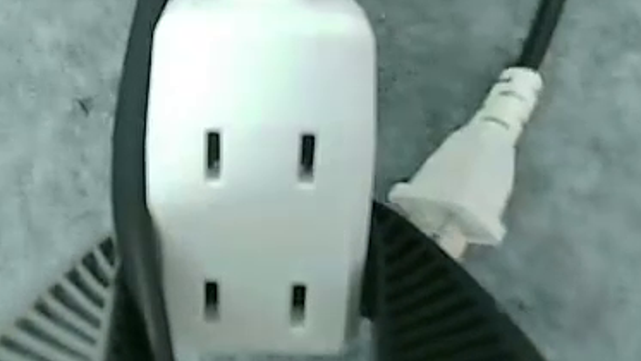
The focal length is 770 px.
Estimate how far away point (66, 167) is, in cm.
16.2
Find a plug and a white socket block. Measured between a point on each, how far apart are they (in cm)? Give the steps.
Plug: pixel (457, 195), depth ≈ 14.6 cm
White socket block: pixel (263, 66), depth ≈ 10.5 cm
Offset in the image plane ≈ 4.3 cm
Depth offset = 14.6 - 10.5 = 4.1 cm
Distance = sqrt(offset in the image plane^2 + depth offset^2) = sqrt(4.3^2 + 4.1^2) = 5.9 cm
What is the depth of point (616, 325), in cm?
16.8
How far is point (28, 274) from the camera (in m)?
0.16
